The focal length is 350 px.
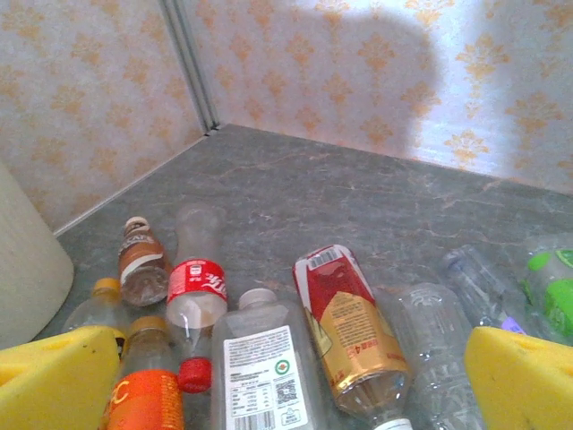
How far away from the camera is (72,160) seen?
643 mm

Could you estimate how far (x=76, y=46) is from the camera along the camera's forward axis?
1.946 ft

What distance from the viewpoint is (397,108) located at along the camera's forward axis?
1.767 ft

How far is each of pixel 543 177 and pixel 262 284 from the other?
0.396m

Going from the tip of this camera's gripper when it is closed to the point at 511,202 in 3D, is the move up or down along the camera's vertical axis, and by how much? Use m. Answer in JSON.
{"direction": "up", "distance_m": 0.048}

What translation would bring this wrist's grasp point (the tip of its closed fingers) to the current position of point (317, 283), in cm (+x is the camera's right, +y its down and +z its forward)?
(2.5, 3.2, 23.5)

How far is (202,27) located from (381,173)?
0.467 meters

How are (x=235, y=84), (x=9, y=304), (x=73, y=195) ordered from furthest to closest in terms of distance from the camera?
(x=235, y=84) > (x=73, y=195) > (x=9, y=304)

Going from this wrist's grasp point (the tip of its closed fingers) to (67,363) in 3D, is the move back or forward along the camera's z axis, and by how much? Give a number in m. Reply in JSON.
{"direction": "back", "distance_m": 0.019}

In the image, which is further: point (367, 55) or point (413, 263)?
point (367, 55)

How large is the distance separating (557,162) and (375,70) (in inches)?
10.75

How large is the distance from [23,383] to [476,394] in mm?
102

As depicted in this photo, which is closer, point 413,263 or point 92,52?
point 413,263

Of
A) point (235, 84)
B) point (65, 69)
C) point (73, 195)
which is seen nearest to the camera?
point (65, 69)

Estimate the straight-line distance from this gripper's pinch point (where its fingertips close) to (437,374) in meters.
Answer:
0.212

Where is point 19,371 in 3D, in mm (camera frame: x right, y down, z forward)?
(-54, 32, 69)

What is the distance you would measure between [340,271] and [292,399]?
0.118m

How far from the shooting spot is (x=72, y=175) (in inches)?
25.59

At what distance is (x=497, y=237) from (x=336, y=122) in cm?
33.0

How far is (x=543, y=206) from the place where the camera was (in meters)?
0.440

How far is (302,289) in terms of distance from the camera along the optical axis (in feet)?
1.099

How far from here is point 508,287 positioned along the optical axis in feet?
1.003

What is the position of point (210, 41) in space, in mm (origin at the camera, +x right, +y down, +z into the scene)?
(-161, -345, 706)

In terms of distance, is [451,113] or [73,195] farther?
[73,195]

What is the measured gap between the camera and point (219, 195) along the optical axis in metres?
0.578

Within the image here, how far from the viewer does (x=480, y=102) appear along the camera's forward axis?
460 mm

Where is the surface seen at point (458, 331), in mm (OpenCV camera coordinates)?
(134, 95, 276)
